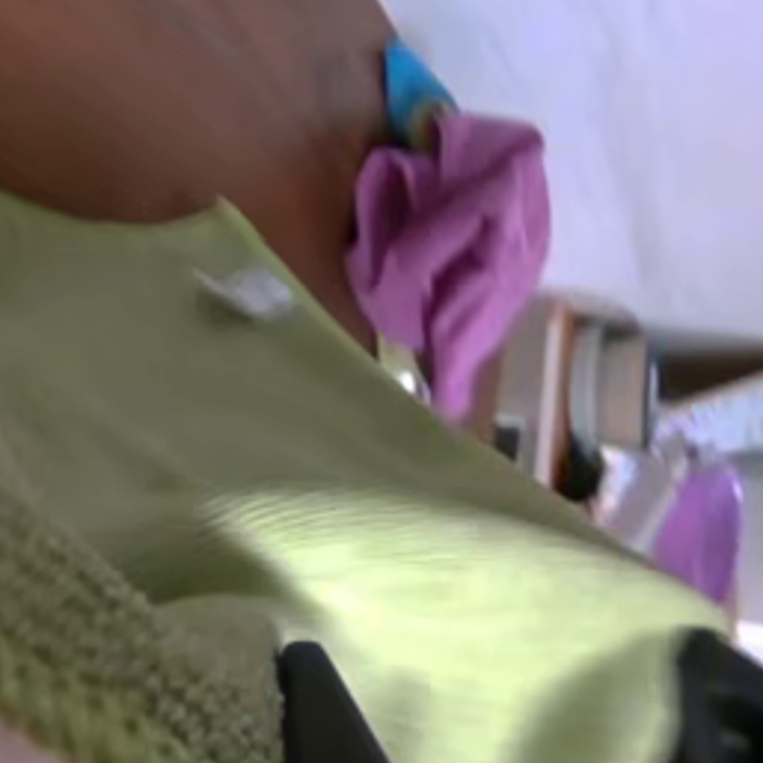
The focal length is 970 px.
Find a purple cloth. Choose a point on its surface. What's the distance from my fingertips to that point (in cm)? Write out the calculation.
Where the fingertips would meet: pixel (238, 687), depth ≈ 9.5 cm
Purple cloth: pixel (455, 200), depth ≈ 59.5 cm
Forward = object depth - fingertip depth = 59.5 - 9.5 = 50.0 cm
Right of the fingertips ≈ 12.9 cm
Down from the fingertips ≈ -12.4 cm
Distance = √(forward² + right² + down²) = √(50.0² + 12.9² + (-12.4)²) = 53.1 cm
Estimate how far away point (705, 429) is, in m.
1.63
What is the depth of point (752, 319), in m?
1.33
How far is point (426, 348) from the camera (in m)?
0.66
